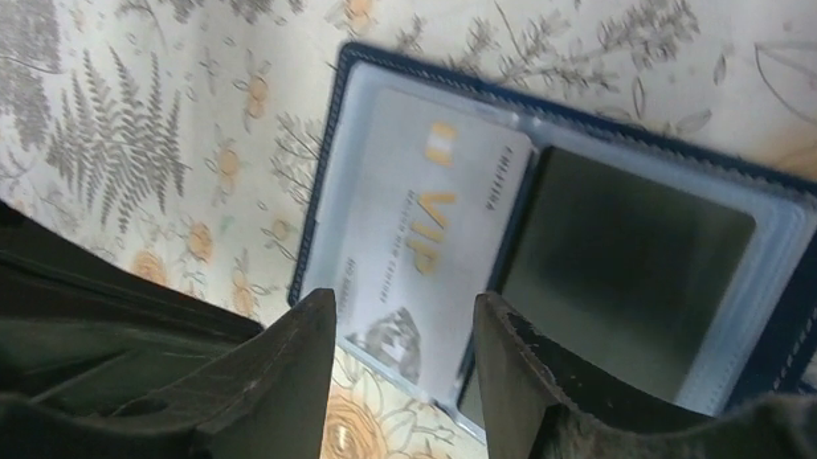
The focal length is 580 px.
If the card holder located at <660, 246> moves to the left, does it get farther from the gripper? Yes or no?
No
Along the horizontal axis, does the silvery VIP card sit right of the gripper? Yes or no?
Yes
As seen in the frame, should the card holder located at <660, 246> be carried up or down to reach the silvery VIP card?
Up
